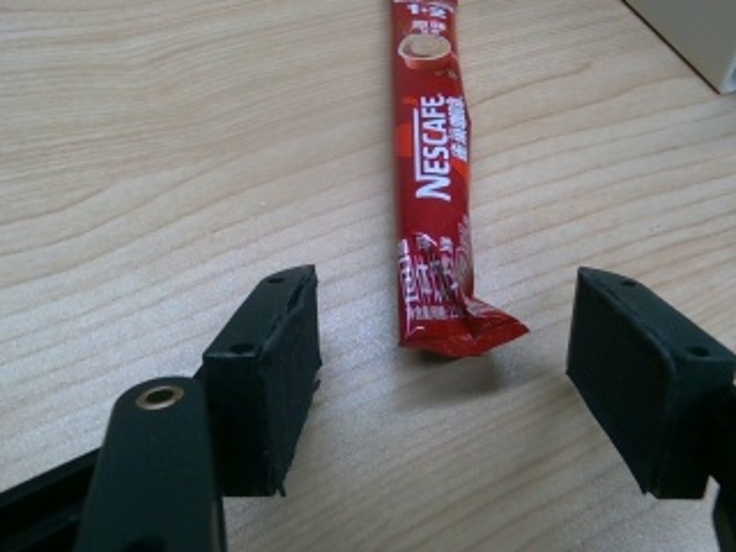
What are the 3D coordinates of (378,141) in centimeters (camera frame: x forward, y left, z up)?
(14.6, -0.3, 3.9)

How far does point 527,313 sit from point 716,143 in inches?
3.67

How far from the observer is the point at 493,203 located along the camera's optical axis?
0.444 ft

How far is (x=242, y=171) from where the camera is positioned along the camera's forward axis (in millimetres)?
139

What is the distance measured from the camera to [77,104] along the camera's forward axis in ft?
0.491

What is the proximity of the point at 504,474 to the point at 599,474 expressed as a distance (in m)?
0.020

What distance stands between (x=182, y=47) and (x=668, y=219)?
0.158 metres

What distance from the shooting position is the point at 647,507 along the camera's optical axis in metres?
0.095

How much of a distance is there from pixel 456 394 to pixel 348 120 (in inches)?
3.44

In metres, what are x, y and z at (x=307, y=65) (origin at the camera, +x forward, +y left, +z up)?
(0.162, 0.019, 0.068)

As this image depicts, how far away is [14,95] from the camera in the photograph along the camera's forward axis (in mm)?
151

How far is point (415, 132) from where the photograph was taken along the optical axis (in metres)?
0.127

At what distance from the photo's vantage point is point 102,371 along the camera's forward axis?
0.110 m

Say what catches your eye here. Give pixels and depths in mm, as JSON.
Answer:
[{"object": "red sachet", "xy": [433, 173], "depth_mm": 117}]

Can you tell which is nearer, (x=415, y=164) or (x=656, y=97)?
(x=415, y=164)

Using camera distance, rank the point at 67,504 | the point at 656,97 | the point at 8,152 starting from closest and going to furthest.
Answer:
the point at 67,504 → the point at 8,152 → the point at 656,97

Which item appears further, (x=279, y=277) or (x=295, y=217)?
(x=295, y=217)

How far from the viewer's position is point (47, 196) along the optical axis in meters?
0.133
